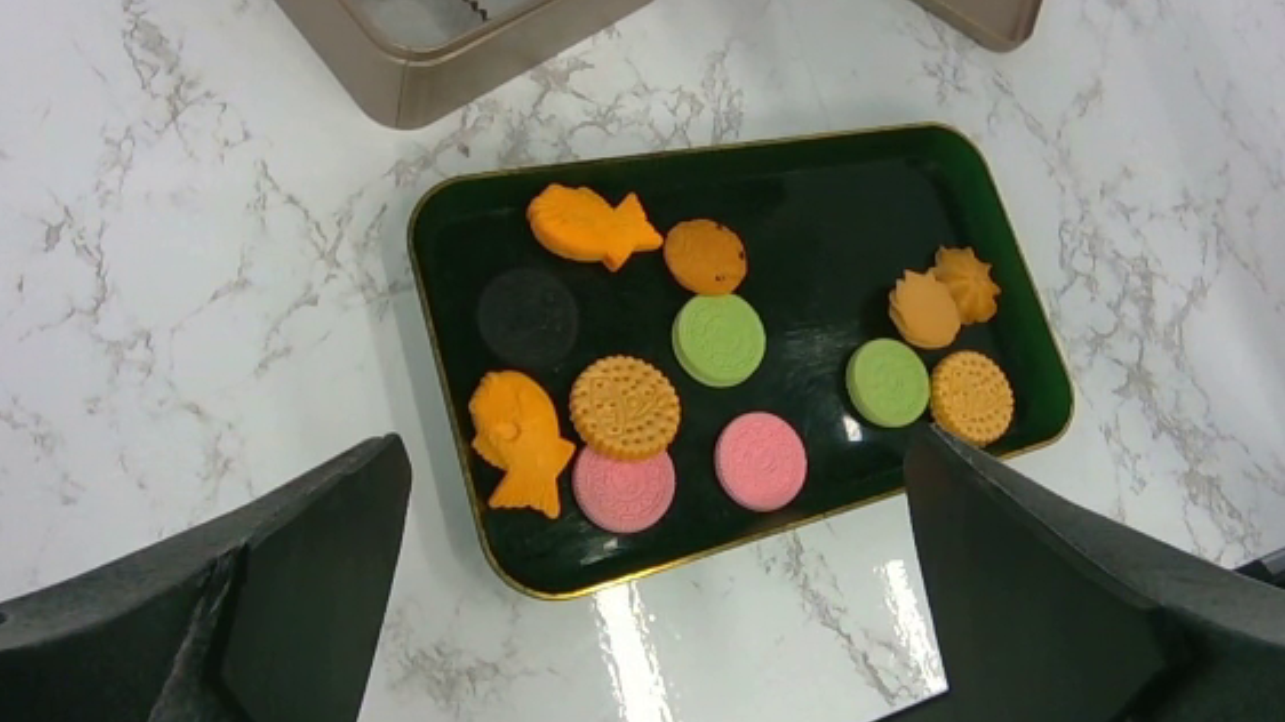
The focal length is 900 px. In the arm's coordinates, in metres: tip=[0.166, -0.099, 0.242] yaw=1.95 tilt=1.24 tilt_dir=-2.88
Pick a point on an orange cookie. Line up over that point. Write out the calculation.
Orange cookie: pixel (703, 250)
Going straight down, the gripper lands at: (464, 574)
Error right in the image ~ 0.097 m
Error up in the image ~ 0.149 m
Image right, in the arm's axes = (cos(yaw), sin(yaw)) = (cos(1.95), sin(1.95)) = (-0.370, 0.929)
Image up, in the arm's axes = (-sin(yaw), cos(yaw)) = (-0.929, -0.370)
Move = error right * image right + error up * image up = 0.097 * (-0.370, 0.929) + 0.149 * (-0.929, -0.370) = (-0.174, 0.035) m
Goal = tip + move = (0.166, -0.099) + (-0.174, 0.035) = (-0.008, -0.064) m
Distance to move = sqrt((-0.174)**2 + 0.035**2) = 0.177 m
Lined up before moving (within 0.02 m)? 0.177 >= 0.02, so no
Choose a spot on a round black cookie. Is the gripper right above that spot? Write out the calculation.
Round black cookie: pixel (524, 307)
Going straight down, the gripper lands at: (464, 574)
Error right in the image ~ 0.015 m
Error up in the image ~ 0.109 m
Image right, in the arm's axes = (cos(yaw), sin(yaw)) = (cos(1.95), sin(1.95)) = (-0.370, 0.929)
Image up, in the arm's axes = (-sin(yaw), cos(yaw)) = (-0.929, -0.370)
Move = error right * image right + error up * image up = 0.015 * (-0.370, 0.929) + 0.109 * (-0.929, -0.370) = (-0.107, -0.026) m
Goal = tip + move = (0.166, -0.099) + (-0.107, -0.026) = (0.059, -0.125) m
Distance to move = sqrt((-0.107)**2 + (-0.026)**2) = 0.110 m
Lined up (within 0.02 m)? 0.110 >= 0.02, so no
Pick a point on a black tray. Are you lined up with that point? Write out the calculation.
Black tray: pixel (835, 213)
Going straight down, the gripper lands at: (464, 574)
Error right in the image ~ 0.177 m
Error up in the image ~ 0.188 m
Image right, in the arm's axes = (cos(yaw), sin(yaw)) = (cos(1.95), sin(1.95)) = (-0.370, 0.929)
Image up, in the arm's axes = (-sin(yaw), cos(yaw)) = (-0.929, -0.370)
Move = error right * image right + error up * image up = 0.177 * (-0.370, 0.929) + 0.188 * (-0.929, -0.370) = (-0.240, 0.095) m
Goal = tip + move = (0.166, -0.099) + (-0.240, 0.095) = (-0.074, -0.004) m
Distance to move = sqrt((-0.240)**2 + 0.095**2) = 0.258 m
Lined up (within 0.02 m)? 0.258 >= 0.02, so no
